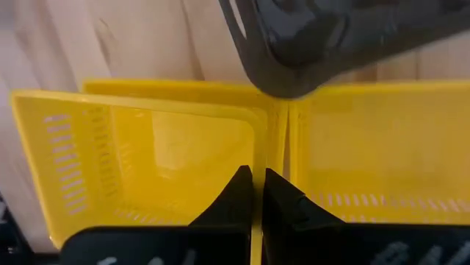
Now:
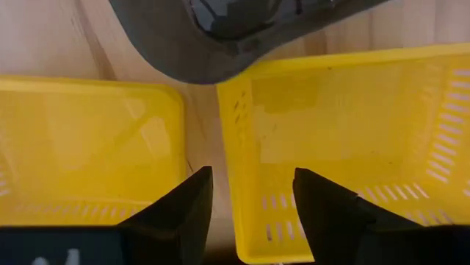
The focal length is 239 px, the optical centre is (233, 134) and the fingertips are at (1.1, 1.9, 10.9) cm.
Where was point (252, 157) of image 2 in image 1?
[305, 159]
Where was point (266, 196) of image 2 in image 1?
[314, 194]
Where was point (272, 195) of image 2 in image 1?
[321, 195]
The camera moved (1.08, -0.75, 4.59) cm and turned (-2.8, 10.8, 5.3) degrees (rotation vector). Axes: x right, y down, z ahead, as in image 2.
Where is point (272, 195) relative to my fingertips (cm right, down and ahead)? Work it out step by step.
In image 1: (321, 195)
Lens distortion: small
With the camera's turn undone = (321, 195) rotated by (2.8, -10.8, -5.3) degrees = (276, 174)
Disparity in y = 174 - 195 = -21 px
Pixels from centre = 174 - 134 = 40 px
Depth = (focal length · move down - pixels from centre · move ahead) / disparity = (239 · (-0.75) - 40 · 4.59) / (-21) = (-179.25 - 183.6) / (-21) = -362.85 / (-21) = 17.3 cm
Right of the camera = (x - centre x) · depth / focal length = (272 - 233) · 17.3 / 239 = 2.8 cm
Down from the camera = (y - centre y) · depth / focal length = (195 - 134) · 17.3 / 239 = 4.4 cm
From the fingertips = (right, down, depth) - fingertips = (2.8, 4.4, 17.3) - (1.1, 1.9, 10.9) = (1.7, 2.5, 6.4) cm
Is that point where the fingertips would close? no
